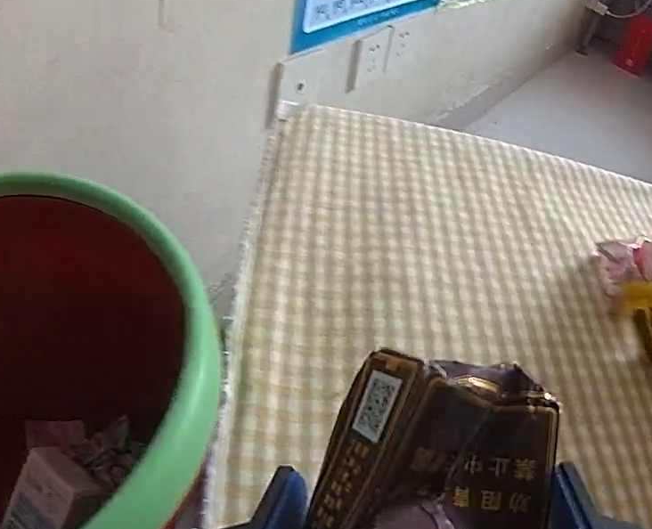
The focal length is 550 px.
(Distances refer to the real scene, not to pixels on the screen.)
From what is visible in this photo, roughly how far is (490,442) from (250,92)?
23.04 inches

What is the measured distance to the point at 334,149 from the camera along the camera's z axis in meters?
0.39

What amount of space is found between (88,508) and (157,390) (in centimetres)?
10.0

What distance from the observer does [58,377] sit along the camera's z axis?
37.5cm

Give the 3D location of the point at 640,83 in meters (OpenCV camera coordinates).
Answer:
(1.304, -0.834, 1.998)

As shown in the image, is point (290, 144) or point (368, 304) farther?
point (290, 144)

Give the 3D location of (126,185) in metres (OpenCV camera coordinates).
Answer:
(-0.202, -0.083, 0.527)

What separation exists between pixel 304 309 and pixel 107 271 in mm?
124

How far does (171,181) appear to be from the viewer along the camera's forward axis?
58.3 cm

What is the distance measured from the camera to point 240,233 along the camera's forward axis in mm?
763

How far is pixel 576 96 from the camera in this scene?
5.638 ft

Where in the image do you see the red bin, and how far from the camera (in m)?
(183, 395), 0.198 m

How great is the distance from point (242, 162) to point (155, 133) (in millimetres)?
173

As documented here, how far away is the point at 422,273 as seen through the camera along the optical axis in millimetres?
306

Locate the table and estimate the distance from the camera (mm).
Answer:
(450, 226), 341 mm

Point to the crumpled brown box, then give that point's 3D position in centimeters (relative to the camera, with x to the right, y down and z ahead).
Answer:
(432, 493), at (1.9, 4.3, 9.5)

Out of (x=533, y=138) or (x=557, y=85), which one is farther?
(x=557, y=85)

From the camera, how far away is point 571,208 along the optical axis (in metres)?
0.38

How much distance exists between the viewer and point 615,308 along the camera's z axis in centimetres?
29.0

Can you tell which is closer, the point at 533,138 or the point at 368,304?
the point at 368,304
